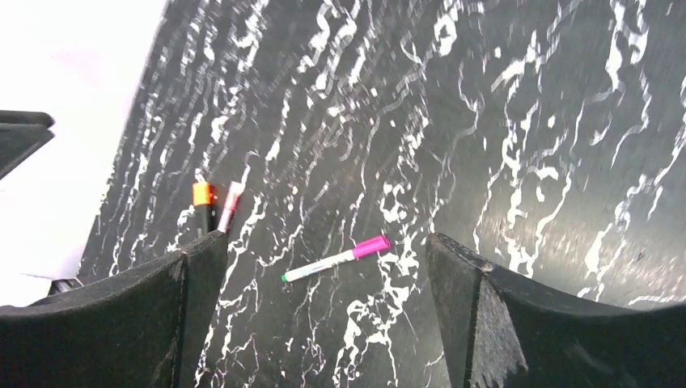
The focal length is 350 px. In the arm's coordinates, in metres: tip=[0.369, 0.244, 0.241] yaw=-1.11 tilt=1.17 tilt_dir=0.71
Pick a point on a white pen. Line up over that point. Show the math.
White pen: pixel (323, 265)
Where the gripper would land: (449, 261)
Error right in the picture ≈ -0.142 m
Error up in the picture ≈ 0.000 m
Picture right, in the arm's axes = (cos(yaw), sin(yaw)) = (cos(-1.11), sin(-1.11)) = (0.445, -0.896)
Picture up, in the arm's axes = (-sin(yaw), cos(yaw)) = (0.896, 0.445)
Move = error right × picture right + error up × picture up = -0.142 × (0.445, -0.896) + 0.000 × (0.896, 0.445) = (-0.063, 0.127) m
Goal = tip + move = (0.369, 0.244) + (-0.063, 0.127) = (0.306, 0.371) m
Distance to move = √((-0.063)² + 0.127²) = 0.142 m
Lined up to begin with (within 0.02 m)? 0.142 ≥ 0.02, so no
